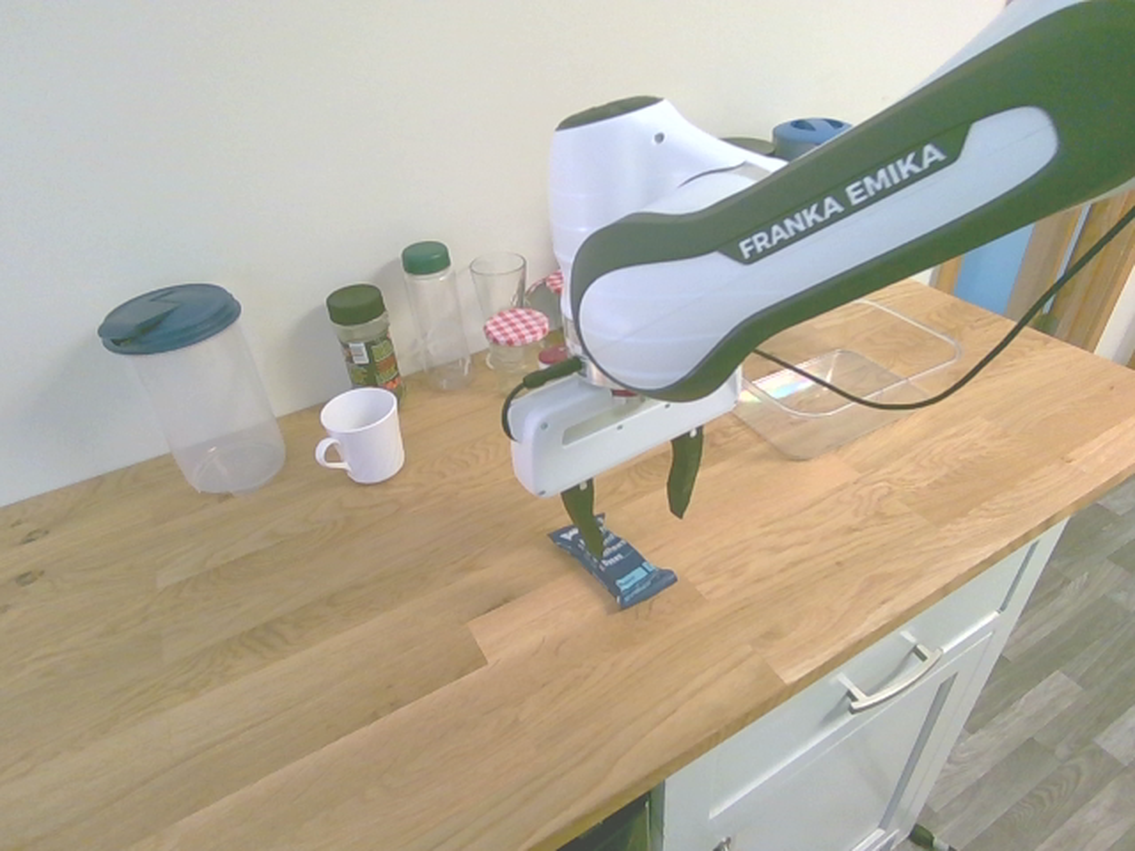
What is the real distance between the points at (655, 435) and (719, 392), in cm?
6.6
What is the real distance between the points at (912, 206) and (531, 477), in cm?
31.3
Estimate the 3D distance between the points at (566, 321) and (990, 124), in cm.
29.1
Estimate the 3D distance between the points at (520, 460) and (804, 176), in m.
0.294
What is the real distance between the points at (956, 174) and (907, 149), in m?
0.019
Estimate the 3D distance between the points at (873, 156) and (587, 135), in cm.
19.1
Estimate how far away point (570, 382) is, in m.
0.503
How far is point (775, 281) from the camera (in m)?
0.301
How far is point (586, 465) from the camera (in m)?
0.526
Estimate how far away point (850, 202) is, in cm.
27.1
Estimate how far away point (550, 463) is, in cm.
50.7
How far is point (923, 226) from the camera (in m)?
0.265
